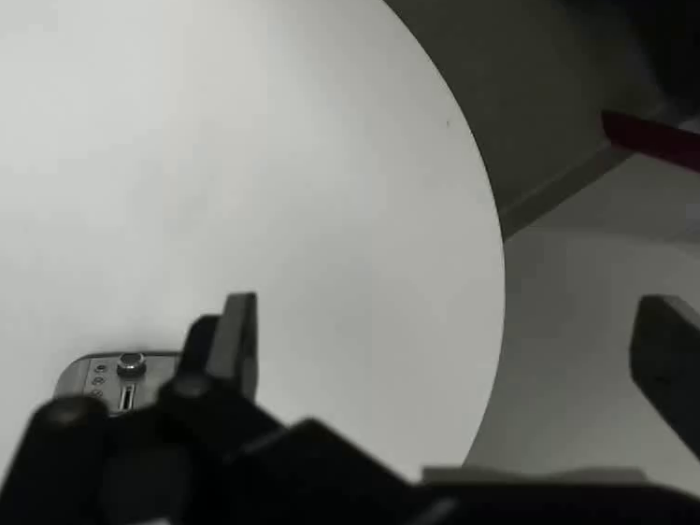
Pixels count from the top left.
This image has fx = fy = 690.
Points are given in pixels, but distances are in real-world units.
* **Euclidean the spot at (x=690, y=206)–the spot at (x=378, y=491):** 127.0 cm
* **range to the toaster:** 61.7 cm
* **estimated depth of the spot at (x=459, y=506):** 8.3 cm
